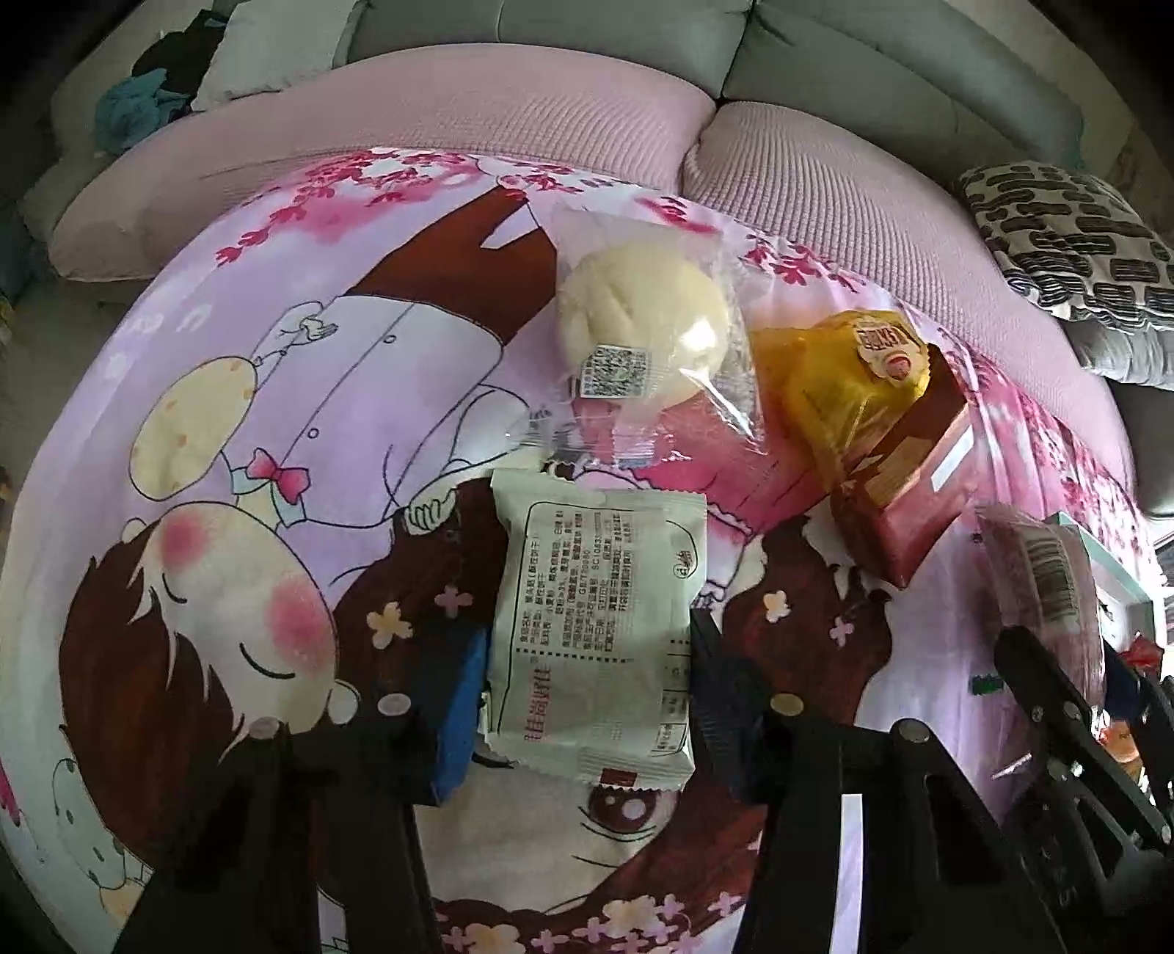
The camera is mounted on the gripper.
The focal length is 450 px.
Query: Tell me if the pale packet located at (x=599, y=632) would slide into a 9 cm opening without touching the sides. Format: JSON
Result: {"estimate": true}
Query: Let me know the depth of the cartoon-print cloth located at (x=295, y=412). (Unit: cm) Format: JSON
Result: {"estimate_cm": 12.9}
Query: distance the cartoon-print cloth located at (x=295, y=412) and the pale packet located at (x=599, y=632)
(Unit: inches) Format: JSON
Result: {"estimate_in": 4.8}
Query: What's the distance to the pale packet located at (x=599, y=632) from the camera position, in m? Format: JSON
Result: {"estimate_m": 0.107}
